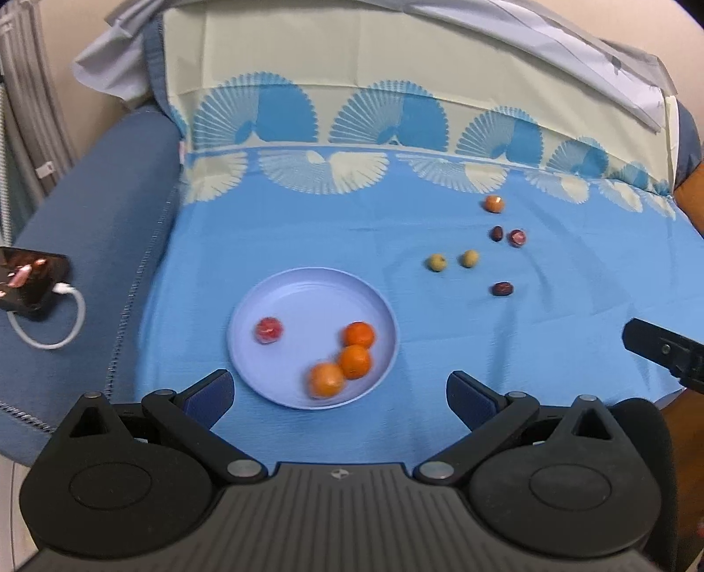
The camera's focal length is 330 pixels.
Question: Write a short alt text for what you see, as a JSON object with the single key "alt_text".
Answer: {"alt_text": "A robot gripper in front of a blue cloth with a fan-like pattern, with small fruits scattered on it and more on a pale lilac plate."}

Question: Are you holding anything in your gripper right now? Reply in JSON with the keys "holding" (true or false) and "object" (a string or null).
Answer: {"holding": false, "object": null}

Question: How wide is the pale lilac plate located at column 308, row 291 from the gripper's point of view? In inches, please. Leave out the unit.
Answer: 7.8

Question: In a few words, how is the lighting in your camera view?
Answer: Bright and fairly even

